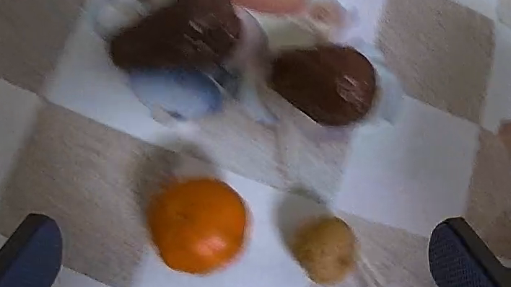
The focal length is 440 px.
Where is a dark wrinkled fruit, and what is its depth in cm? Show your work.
Location: (195, 31)
Edge pixels: (123, 69), (235, 13)
Size in pixels = sqrt((235 - 123)^2 + (69 - 13)^2) = 125 px
Physical size: about 5.1 cm
Depth = focal length * physical size / size in pixels = 440 * 5.1 / 125 = 18.0 cm
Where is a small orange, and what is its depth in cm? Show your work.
Location: (199, 219)
Edge pixels: (151, 237), (247, 214)
Size in pixels = sqrt((247 - 151)^2 + (237 - 214)^2) = 99 px
Physical size: about 3.4 cm
Depth = focal length * physical size / size in pixels = 440 * 3.4 / 99 = 15.1 cm
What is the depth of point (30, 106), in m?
0.18
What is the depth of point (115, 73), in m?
0.19
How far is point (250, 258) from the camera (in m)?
0.17
